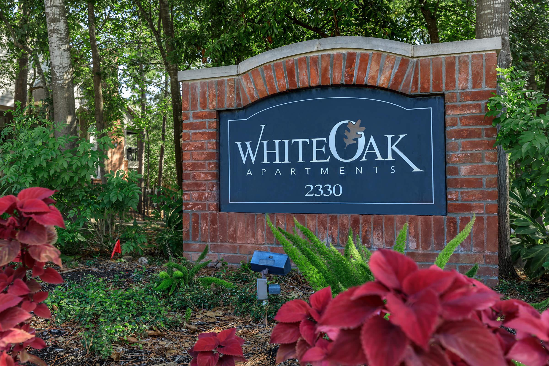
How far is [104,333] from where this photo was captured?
6.75 ft

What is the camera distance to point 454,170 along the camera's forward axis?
3316mm

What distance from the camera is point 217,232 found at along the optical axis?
3.99 m

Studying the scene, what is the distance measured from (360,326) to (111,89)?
42.9 ft

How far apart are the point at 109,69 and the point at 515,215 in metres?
12.0

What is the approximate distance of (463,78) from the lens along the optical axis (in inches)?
130

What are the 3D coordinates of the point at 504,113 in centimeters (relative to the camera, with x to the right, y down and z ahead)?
(171, -52, 312)

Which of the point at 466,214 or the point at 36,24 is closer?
the point at 466,214

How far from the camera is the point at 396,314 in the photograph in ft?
2.29

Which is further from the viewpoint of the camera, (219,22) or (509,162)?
(219,22)

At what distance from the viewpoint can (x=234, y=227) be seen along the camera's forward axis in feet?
12.9

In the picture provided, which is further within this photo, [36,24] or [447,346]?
[36,24]

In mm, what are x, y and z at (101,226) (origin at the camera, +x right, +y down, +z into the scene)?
(-1855, 466, 4504)

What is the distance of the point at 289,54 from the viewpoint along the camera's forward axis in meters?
3.73

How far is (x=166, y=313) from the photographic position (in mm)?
2520

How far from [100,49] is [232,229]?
33.9 ft

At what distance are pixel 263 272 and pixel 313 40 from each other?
79.8 inches

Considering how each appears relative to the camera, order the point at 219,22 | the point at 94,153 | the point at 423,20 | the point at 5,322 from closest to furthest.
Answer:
the point at 5,322
the point at 94,153
the point at 219,22
the point at 423,20

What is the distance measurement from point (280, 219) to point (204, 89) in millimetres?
1461

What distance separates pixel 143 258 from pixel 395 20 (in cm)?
672

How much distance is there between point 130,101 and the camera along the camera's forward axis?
1745 cm

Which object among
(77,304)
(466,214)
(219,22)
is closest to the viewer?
(77,304)

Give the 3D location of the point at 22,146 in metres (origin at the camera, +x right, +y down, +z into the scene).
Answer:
(-2.42, -0.35, 4.03)
